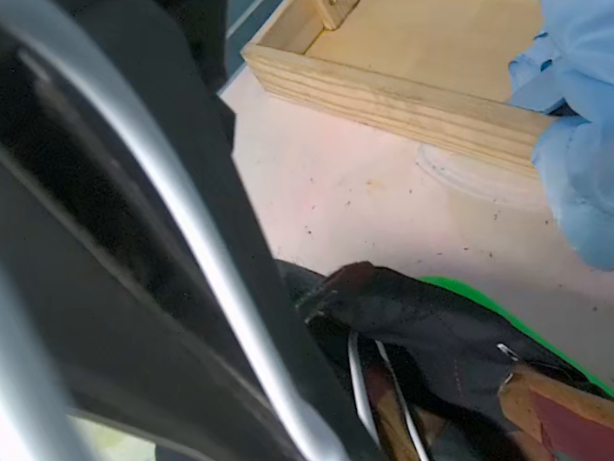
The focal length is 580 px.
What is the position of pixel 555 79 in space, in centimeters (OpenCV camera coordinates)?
(17.4, -9.6, 40.7)

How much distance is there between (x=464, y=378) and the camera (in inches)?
8.93

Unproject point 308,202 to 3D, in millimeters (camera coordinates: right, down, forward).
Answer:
(6, -21, 571)

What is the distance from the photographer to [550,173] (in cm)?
36.4

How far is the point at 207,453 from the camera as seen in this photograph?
0.307 ft

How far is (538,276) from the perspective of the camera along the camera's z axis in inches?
16.00

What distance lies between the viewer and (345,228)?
52.8cm

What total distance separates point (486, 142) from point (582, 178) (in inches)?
5.64

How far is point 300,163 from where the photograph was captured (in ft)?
1.993

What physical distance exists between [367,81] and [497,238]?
0.183 m

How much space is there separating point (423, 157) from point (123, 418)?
1.538ft

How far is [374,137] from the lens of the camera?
0.576m

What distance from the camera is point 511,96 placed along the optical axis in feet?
1.535

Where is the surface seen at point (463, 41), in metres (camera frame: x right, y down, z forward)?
(0.155, -0.165, 0.585)

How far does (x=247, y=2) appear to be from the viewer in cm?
79.9
